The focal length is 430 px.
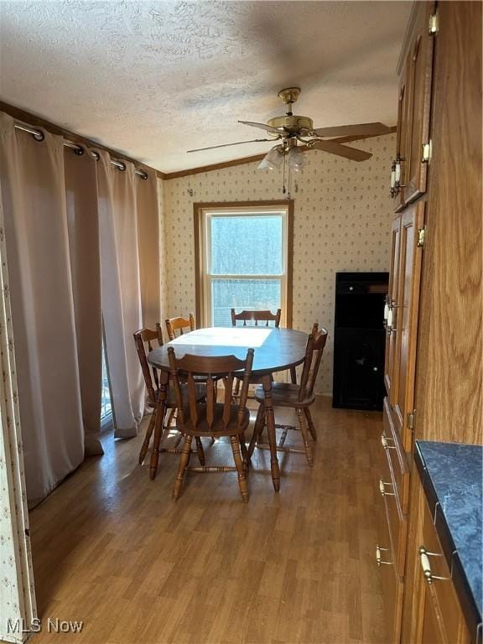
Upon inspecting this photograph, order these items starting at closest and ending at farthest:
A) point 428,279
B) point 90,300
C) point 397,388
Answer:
point 428,279, point 397,388, point 90,300

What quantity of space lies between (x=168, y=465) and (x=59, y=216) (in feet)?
5.83

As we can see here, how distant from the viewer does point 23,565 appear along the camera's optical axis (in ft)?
5.07

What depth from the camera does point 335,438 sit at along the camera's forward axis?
337cm

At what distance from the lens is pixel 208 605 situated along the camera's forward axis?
1770mm

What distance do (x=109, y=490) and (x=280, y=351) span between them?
139 cm

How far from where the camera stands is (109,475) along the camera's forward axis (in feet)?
9.18

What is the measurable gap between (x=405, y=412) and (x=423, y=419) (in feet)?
0.37

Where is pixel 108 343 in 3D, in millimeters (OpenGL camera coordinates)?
(-1034, -166, -3312)

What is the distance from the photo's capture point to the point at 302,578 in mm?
1907

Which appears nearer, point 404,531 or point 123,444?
point 404,531

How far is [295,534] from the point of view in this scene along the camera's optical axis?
2203 millimetres

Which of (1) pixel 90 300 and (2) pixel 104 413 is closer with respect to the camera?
(1) pixel 90 300

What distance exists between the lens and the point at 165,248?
457 centimetres

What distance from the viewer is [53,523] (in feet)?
7.53

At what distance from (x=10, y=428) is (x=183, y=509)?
1.27 metres

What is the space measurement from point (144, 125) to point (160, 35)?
3.76 ft

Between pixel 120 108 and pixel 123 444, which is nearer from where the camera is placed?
pixel 120 108

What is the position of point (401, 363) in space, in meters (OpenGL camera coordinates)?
(0.53, -0.14, -1.42)

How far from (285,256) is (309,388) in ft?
5.74

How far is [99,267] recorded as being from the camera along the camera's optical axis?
300 cm

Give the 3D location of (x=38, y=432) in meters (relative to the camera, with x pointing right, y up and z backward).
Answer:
(-1.17, -0.64, -2.47)

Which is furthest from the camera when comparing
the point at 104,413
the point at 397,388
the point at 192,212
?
the point at 192,212
